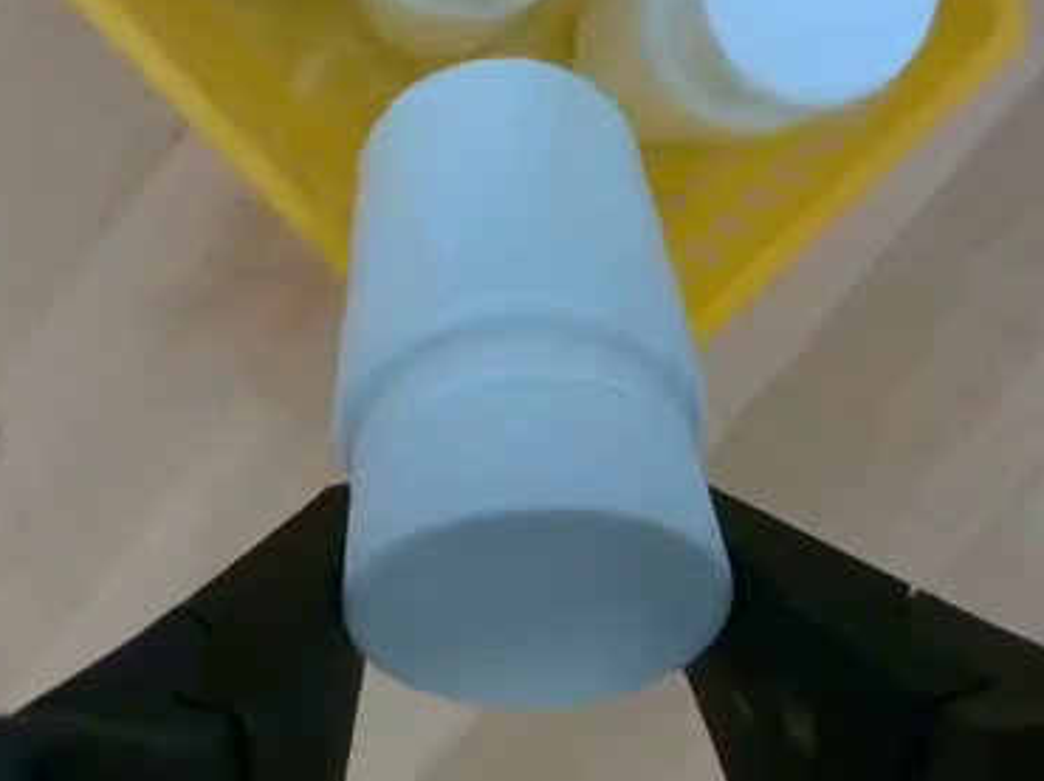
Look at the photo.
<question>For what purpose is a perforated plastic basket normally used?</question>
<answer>Holding and organizing small items.</answer>
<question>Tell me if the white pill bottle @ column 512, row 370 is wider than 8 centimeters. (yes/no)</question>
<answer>no</answer>
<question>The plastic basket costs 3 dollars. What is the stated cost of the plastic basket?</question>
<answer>3 dollars.</answer>
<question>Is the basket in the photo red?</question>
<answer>No, it is not.</answer>
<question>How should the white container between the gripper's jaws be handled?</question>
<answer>Grip it firmly but gently around its sides so that it neither slips nor becomes crushed.</answer>
